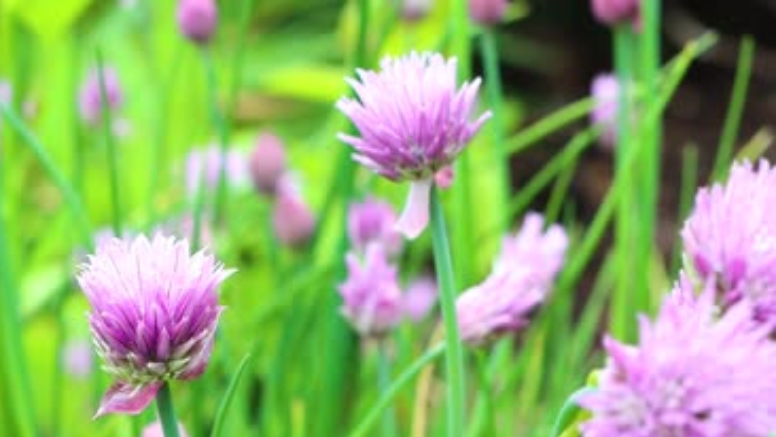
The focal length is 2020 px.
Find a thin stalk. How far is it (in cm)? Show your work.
Pixel: (497, 117)
Endpoints: (488, 28), (505, 228)
Span in the image = √((505 − 488)² + (228 − 28)²) = 201 px
Actual span ≈ 5.1 cm
Distance from the camera = focal length × actual span / span in the image = 2020 × 5.1 / 201 = 51.3 cm
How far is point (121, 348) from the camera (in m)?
0.309
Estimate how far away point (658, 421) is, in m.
0.276
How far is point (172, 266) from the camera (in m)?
0.311
